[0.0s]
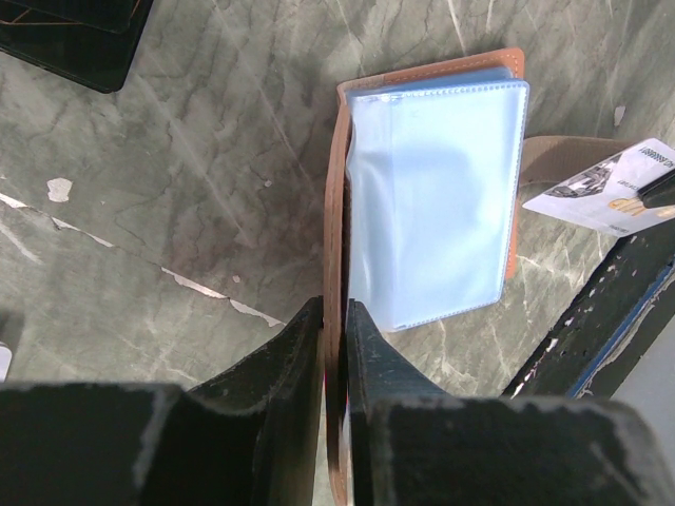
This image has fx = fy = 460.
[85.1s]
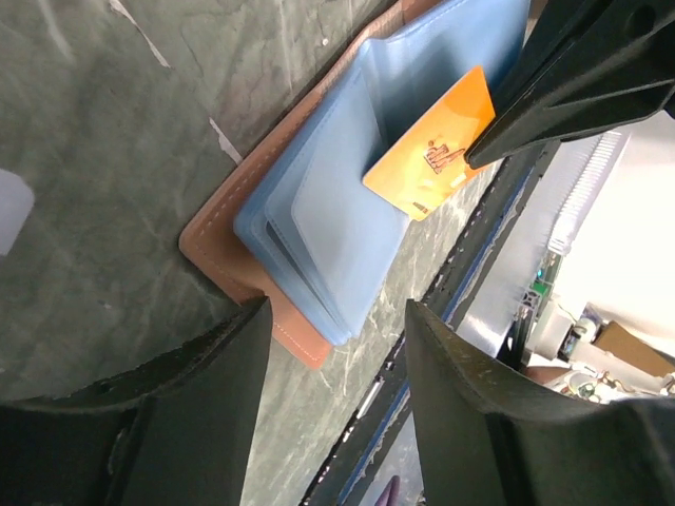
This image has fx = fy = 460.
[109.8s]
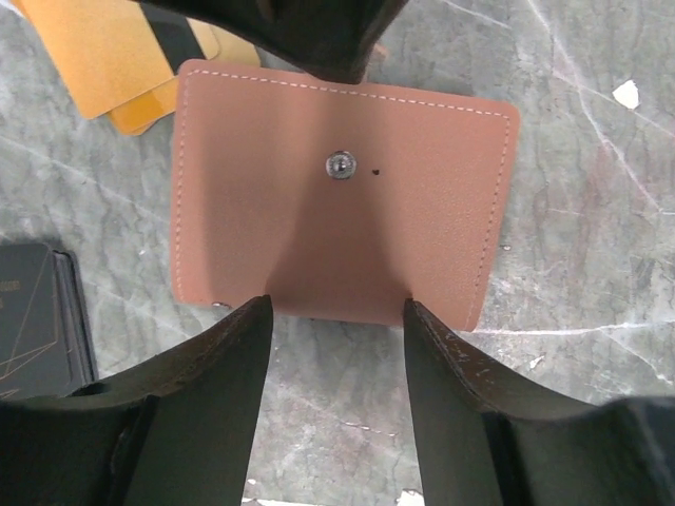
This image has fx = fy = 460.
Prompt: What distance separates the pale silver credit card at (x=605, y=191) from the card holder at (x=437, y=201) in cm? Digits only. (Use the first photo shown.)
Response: 7.3

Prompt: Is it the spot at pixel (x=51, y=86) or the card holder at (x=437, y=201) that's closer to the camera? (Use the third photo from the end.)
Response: spot at pixel (x=51, y=86)

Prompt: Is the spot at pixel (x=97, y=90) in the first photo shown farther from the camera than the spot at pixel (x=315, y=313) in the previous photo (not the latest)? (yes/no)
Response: no

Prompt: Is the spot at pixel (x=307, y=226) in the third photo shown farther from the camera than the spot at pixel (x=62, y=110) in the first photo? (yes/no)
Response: yes

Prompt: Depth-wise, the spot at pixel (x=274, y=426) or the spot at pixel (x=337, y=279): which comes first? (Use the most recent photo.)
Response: spot at pixel (x=337, y=279)

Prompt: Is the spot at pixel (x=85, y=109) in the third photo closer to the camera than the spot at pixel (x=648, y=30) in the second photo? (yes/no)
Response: no

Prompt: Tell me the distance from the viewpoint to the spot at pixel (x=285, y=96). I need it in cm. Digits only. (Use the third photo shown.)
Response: 13.9

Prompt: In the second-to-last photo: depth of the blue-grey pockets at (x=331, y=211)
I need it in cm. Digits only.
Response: 14.9

